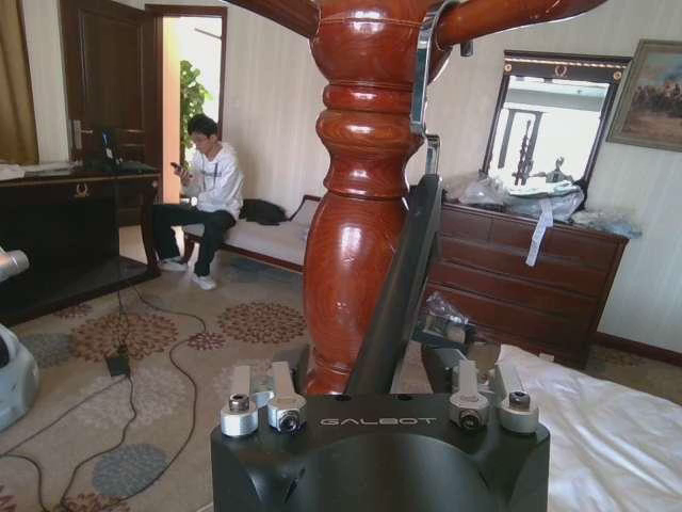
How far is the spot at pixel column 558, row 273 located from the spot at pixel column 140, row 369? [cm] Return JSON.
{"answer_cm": 249}
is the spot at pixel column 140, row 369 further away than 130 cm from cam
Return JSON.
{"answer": true}
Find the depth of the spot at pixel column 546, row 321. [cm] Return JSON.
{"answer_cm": 273}
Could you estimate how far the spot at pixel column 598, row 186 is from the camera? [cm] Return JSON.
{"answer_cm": 285}
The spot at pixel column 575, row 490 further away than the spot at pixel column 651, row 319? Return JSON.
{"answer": false}
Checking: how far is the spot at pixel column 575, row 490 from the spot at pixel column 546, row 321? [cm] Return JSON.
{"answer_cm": 202}
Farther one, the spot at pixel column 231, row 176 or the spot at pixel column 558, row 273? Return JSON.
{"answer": "spot at pixel column 231, row 176"}
